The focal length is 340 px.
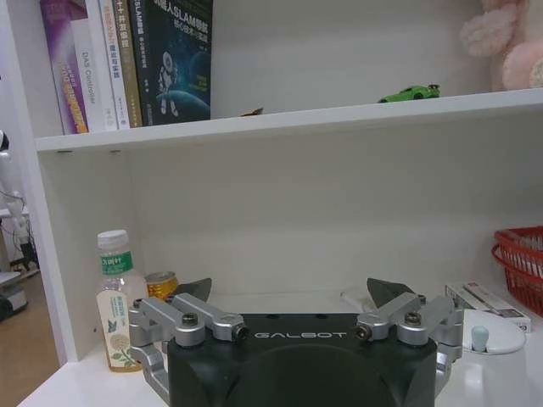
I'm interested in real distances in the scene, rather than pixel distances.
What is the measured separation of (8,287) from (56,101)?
2709mm

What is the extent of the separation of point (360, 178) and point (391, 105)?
0.26 m

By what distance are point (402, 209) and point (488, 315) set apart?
30.8cm

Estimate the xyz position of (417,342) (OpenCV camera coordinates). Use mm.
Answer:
(51, 47, 117)

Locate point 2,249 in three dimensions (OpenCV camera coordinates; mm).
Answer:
(-2519, 387, 3064)

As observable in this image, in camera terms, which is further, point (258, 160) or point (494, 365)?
point (258, 160)

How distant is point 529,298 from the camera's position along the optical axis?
0.55 meters

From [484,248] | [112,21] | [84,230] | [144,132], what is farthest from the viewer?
[484,248]

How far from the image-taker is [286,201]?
680 mm

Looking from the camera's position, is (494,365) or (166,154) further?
(166,154)

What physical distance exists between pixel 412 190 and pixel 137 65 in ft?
1.73

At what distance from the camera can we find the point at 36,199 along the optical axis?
0.48 metres

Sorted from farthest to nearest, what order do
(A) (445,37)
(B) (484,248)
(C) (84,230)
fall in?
1. (B) (484,248)
2. (A) (445,37)
3. (C) (84,230)

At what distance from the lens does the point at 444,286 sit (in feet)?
2.21

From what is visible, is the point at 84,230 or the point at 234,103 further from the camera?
the point at 234,103

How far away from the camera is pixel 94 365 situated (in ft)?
1.66

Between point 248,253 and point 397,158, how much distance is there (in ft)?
1.17

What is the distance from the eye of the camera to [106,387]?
45.5cm

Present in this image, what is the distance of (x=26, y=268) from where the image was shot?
132.30 inches

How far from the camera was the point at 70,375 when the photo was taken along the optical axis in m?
0.49

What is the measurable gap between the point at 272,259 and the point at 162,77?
0.40 meters

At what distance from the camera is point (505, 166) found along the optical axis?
2.044ft

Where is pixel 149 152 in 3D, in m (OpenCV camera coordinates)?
(-0.257, -0.116, 0.692)
